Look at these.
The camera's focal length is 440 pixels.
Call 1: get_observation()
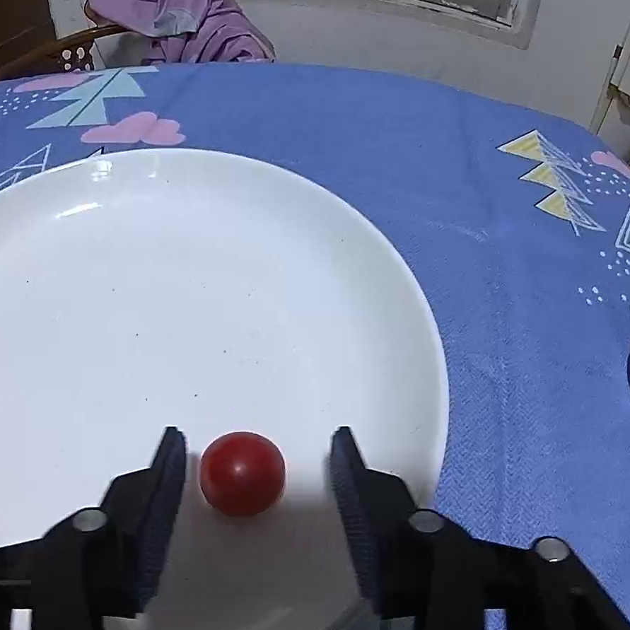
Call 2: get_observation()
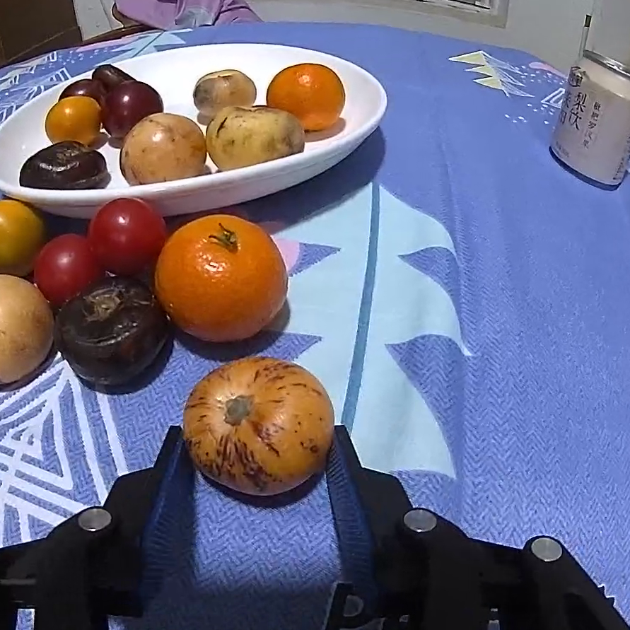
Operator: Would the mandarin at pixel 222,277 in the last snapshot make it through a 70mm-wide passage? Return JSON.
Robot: {"estimate": true}
